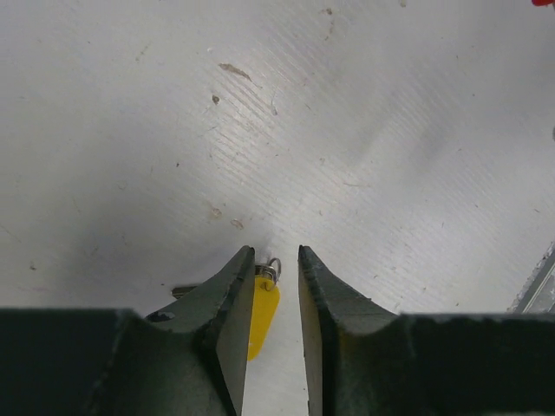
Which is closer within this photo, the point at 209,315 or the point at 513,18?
the point at 209,315

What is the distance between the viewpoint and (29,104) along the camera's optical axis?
13.9cm

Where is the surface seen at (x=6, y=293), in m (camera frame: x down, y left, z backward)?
(0.036, 0.118, -0.147)

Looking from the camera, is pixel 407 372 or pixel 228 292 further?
pixel 228 292

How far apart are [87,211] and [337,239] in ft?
0.407

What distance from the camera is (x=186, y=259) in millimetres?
166

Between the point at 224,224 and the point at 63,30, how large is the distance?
0.349 feet

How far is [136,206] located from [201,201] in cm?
3.0

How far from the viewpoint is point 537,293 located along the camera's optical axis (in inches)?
9.34

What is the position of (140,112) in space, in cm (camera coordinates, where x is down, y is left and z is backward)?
(-4.4, 6.2, -15.1)

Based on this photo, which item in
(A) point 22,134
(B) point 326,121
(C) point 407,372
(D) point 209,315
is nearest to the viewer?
(C) point 407,372

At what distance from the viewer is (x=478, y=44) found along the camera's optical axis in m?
0.193

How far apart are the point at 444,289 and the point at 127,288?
0.182 meters

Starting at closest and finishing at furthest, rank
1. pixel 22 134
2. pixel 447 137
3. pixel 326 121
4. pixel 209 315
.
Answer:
pixel 209 315 → pixel 22 134 → pixel 326 121 → pixel 447 137

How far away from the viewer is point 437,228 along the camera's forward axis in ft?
0.665

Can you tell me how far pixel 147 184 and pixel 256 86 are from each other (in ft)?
0.226

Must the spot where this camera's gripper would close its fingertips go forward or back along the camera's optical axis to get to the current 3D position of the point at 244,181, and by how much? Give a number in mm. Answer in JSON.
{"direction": "forward", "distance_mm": 18}

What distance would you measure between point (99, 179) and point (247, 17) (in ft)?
0.331

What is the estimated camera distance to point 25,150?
14.1 cm

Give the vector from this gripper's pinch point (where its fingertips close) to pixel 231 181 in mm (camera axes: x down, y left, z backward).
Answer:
(-33, 22, -17)

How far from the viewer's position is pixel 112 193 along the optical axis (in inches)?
6.00

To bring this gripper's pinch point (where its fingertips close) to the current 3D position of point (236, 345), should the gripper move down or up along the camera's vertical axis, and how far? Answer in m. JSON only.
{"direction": "down", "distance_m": 0.018}

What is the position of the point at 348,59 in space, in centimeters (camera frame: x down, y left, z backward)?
(-7.8, -3.6, -17.3)

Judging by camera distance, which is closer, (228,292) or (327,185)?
(228,292)

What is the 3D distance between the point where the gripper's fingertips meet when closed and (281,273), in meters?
0.034

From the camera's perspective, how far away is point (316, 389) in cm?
8.5

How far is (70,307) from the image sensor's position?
15.4 cm
